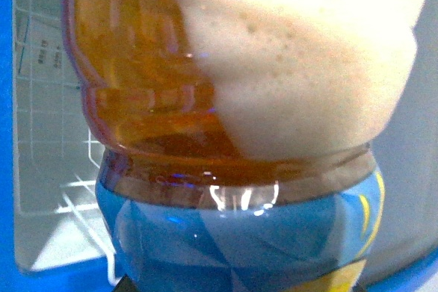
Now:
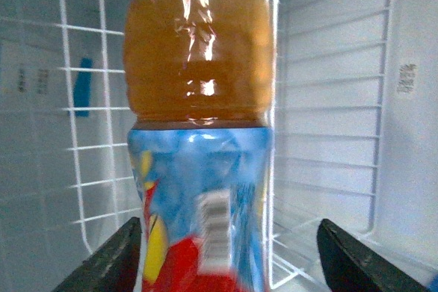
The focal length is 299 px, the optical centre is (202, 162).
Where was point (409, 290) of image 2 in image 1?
on the gripper
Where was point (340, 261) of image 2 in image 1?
on the gripper
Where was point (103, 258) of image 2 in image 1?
on the gripper
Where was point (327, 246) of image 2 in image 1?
on the gripper
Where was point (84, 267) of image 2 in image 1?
on the gripper
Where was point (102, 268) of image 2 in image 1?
on the gripper
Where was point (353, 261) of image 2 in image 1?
on the gripper
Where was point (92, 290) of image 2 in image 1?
on the gripper
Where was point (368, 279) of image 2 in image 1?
on the gripper
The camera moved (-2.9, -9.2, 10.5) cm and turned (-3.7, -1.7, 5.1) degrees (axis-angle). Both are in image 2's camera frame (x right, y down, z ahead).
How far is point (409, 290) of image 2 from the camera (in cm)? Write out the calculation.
Same point in image 1: it moves with the camera, so can't triangulate
Depth ≈ 6.7 cm
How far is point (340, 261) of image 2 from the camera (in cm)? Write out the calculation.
Same point in image 1: it moves with the camera, so can't triangulate
Depth ≈ 8.5 cm
